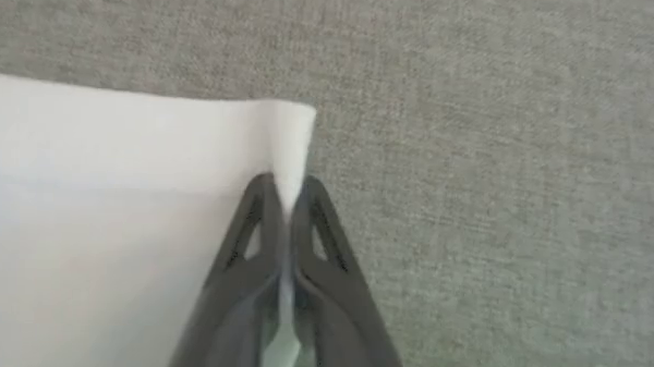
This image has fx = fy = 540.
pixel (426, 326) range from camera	101 mm
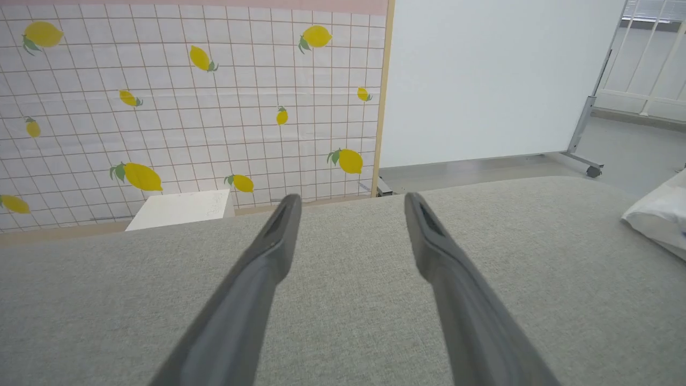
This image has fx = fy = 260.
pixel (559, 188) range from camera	415 mm
